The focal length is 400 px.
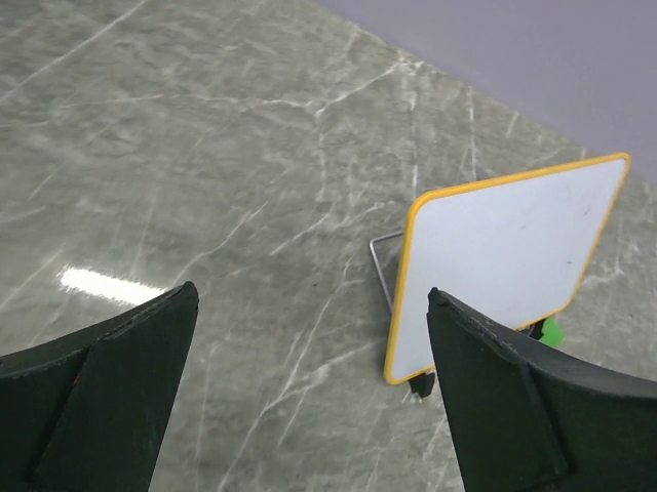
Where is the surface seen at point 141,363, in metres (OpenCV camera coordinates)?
(-0.050, 0.031, 0.107)

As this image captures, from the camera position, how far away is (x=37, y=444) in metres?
0.070

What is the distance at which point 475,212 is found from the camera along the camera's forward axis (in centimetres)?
34.9

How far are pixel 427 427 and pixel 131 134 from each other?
433 millimetres

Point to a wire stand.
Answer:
(383,261)

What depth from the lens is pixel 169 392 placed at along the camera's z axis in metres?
0.127

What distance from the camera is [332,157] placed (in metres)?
0.469

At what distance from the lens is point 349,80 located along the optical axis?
50.4 centimetres

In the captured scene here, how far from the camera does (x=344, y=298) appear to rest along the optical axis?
434mm

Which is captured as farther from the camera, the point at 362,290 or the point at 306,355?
the point at 362,290

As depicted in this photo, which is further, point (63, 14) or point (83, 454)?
point (63, 14)

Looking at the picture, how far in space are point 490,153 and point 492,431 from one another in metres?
0.550

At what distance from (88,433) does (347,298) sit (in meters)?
0.359

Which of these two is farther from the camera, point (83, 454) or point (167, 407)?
point (167, 407)

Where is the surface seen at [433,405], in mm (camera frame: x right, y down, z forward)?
(119, 176, 447)

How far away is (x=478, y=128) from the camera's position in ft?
1.888

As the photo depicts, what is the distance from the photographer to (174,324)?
12.9cm

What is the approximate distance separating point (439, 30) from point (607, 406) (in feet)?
1.872
